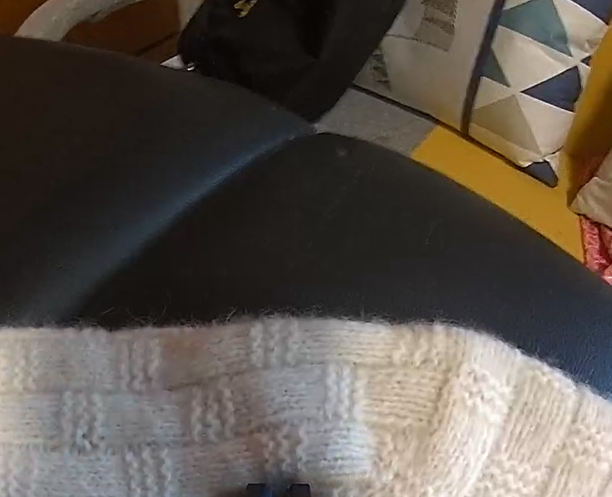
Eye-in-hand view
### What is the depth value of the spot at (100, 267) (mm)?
177 mm

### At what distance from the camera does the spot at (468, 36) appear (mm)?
490 mm

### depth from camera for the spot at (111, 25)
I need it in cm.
98.2 cm

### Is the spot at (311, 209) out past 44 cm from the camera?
no

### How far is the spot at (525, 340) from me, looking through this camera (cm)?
16.8 cm

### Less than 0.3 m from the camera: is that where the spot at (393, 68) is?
no

